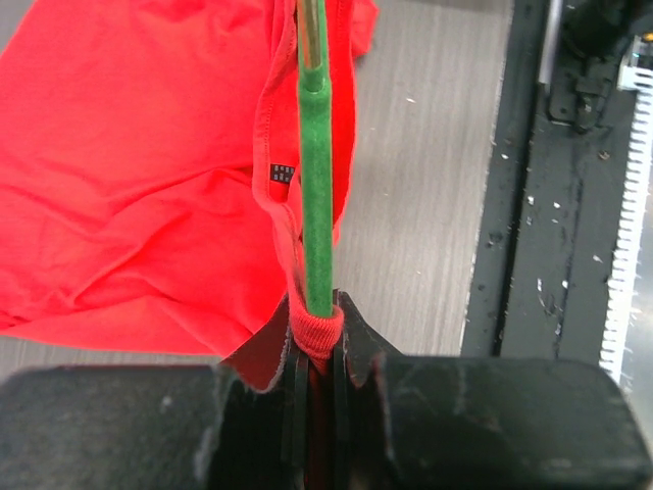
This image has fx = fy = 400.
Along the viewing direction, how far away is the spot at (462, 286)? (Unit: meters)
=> It's about 0.439 m away.
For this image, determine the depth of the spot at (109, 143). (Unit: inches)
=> Looks like 18.1 in.
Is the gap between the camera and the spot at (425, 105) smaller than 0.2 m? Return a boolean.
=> False
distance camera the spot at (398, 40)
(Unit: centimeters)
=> Roughly 45.6 cm.
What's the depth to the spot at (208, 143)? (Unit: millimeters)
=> Looks like 454 mm.
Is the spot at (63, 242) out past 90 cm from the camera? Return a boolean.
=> False
